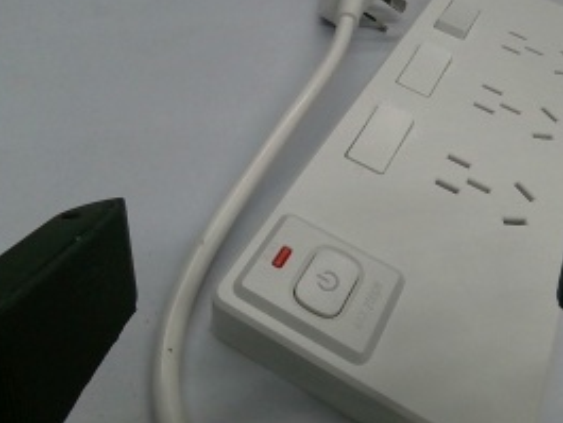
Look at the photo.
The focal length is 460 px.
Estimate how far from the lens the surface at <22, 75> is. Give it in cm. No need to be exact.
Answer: 19 centimetres.
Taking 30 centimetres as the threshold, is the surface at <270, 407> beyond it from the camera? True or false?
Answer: False.
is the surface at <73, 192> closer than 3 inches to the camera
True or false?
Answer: False.
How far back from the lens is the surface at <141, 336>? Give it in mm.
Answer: 137 millimetres.
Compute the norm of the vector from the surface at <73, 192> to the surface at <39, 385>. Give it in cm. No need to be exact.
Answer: 11 centimetres.
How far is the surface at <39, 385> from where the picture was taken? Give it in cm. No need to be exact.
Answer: 7 centimetres.
